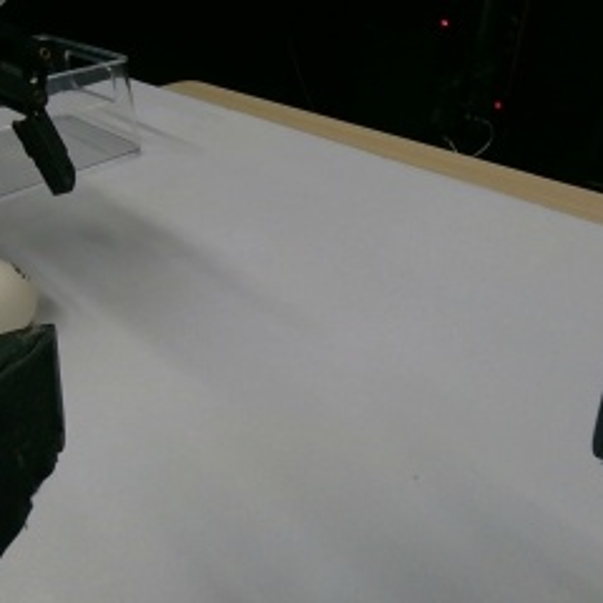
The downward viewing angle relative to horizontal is 37°.
